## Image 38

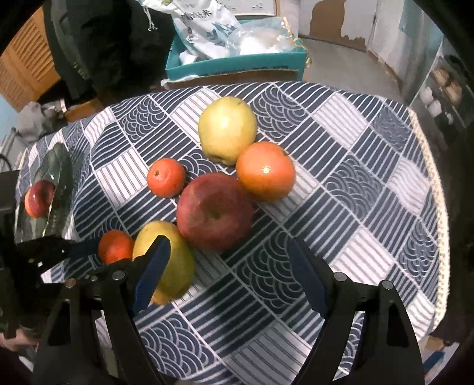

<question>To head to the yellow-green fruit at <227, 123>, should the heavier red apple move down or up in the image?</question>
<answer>up</answer>
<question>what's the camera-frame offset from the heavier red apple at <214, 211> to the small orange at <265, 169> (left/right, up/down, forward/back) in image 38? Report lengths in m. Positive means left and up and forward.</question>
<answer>[-0.044, 0.036, 0.014]</answer>
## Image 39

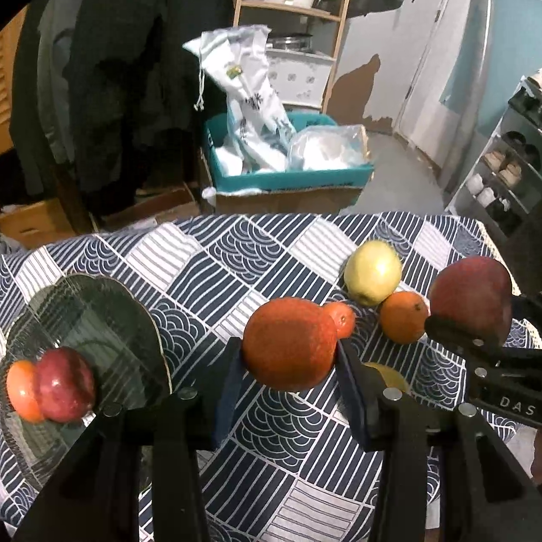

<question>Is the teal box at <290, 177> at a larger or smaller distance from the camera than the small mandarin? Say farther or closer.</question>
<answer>farther</answer>
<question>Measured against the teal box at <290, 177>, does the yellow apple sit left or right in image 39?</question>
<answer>right</answer>
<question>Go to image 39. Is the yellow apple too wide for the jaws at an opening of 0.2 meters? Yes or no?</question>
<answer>no</answer>
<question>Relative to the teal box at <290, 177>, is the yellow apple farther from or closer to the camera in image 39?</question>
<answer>closer</answer>
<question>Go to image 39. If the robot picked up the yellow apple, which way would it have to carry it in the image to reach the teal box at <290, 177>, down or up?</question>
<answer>up</answer>
